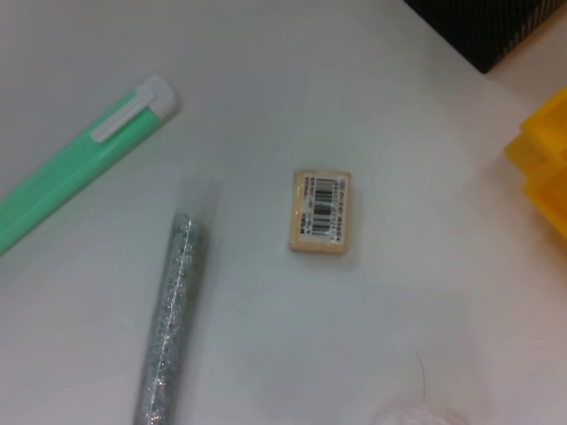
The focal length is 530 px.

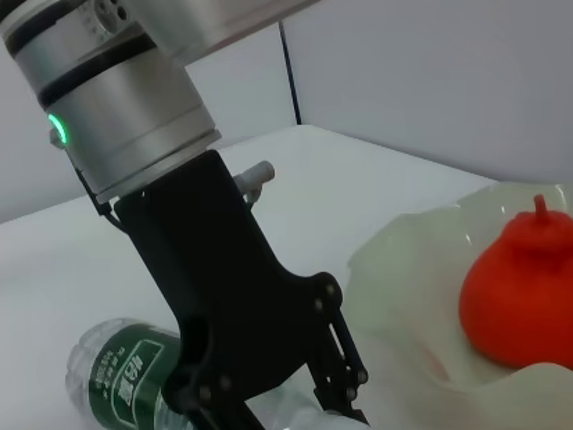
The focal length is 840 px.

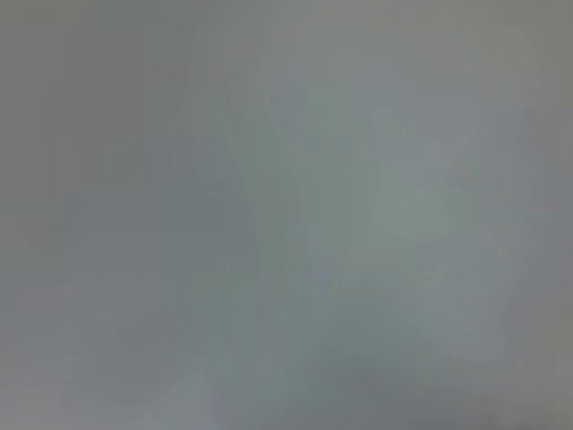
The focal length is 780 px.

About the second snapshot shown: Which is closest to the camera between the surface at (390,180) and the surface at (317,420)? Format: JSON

{"result": "surface at (317,420)"}

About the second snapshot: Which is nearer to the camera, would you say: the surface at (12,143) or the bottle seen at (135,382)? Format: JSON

{"result": "bottle seen at (135,382)"}

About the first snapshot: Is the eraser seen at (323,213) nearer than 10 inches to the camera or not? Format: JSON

{"result": true}

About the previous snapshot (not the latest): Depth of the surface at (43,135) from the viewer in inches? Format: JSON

{"result_in": 34.4}

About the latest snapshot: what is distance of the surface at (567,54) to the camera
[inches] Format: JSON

{"result_in": 8.2}

